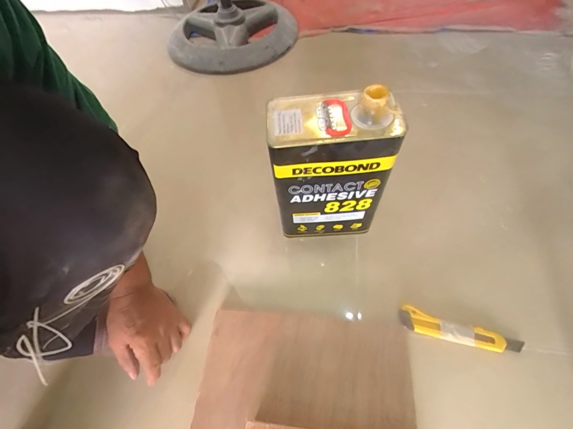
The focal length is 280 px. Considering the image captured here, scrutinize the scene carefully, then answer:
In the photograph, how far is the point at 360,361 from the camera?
1.315 ft

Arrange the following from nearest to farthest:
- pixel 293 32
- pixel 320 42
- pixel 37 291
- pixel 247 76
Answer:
pixel 37 291
pixel 247 76
pixel 293 32
pixel 320 42

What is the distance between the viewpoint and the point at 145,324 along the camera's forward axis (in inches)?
15.24

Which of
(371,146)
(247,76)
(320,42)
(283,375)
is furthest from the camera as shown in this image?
(320,42)

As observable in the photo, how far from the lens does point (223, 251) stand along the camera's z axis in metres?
0.536

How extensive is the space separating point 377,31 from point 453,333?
87.5 cm

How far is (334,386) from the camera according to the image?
38.8 centimetres

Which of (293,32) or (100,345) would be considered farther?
(293,32)

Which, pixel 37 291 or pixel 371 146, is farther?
pixel 371 146

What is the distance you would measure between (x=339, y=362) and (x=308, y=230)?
21.2cm

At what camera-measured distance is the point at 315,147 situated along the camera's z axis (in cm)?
32.5

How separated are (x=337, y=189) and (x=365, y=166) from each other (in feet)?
0.182

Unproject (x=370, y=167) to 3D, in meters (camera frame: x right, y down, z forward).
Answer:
(0.108, -0.061, 0.360)

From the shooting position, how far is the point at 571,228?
780 millimetres

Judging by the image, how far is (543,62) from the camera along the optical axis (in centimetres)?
75.1

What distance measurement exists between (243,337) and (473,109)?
0.782 metres

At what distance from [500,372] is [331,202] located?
337 millimetres

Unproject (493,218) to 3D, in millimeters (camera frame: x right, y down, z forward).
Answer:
(386, 8, 523)

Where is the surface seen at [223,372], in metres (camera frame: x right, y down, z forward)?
(-0.092, 0.229, 0.406)

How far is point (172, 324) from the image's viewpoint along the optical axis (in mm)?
413

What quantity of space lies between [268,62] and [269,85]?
0.102m

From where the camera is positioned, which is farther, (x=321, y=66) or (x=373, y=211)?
(x=321, y=66)

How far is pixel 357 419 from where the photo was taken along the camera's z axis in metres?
0.366
